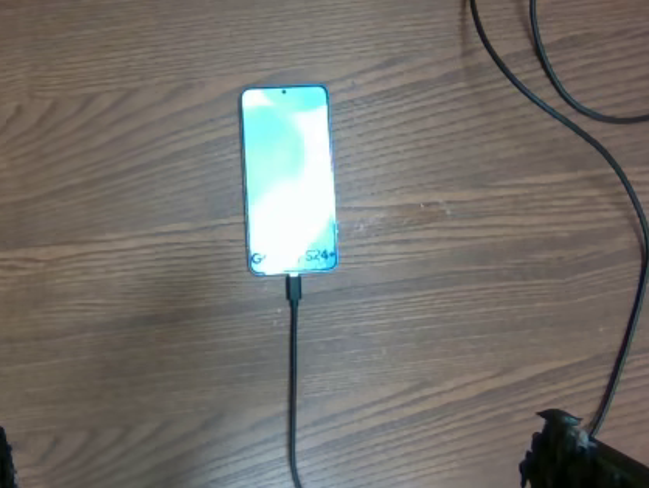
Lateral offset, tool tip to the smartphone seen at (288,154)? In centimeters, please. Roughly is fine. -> 3 right
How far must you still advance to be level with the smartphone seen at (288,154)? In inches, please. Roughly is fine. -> 14
